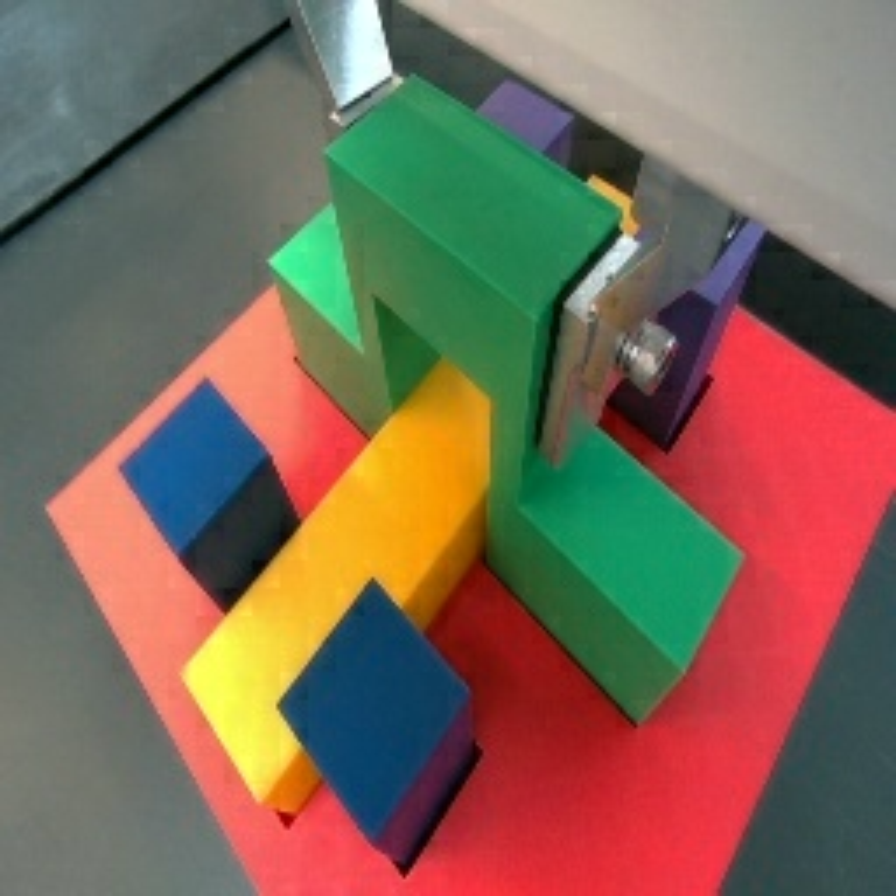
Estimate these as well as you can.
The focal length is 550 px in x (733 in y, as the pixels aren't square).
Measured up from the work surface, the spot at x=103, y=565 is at fifty-four millimetres.
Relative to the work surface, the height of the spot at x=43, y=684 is zero millimetres.
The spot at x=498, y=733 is fifty-three millimetres above the work surface.
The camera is two hundred twenty-seven millimetres above the work surface.
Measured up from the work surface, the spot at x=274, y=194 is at zero millimetres.
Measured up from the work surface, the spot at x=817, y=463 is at fifty-four millimetres.
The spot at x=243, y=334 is fifty-three millimetres above the work surface.
